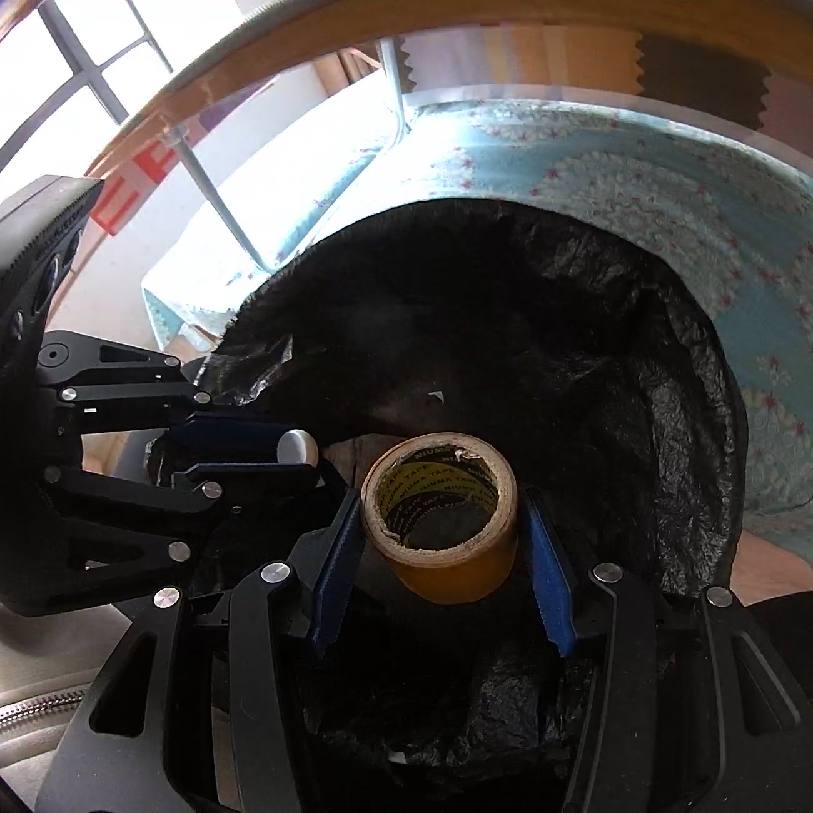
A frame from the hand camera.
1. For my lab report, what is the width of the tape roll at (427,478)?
4.4 cm
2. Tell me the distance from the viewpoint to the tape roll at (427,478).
13.0 cm
